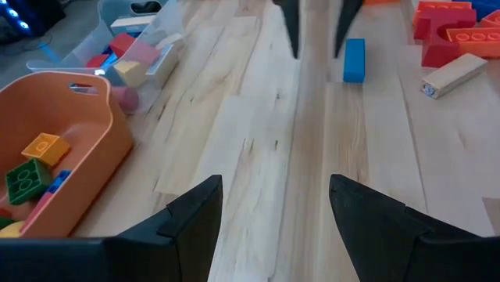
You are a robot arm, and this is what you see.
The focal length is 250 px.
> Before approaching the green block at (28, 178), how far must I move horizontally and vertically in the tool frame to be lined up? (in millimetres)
Move the gripper 252 mm to the left and 73 mm down.
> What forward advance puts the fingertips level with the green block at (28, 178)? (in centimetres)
About 14 cm, forward only.
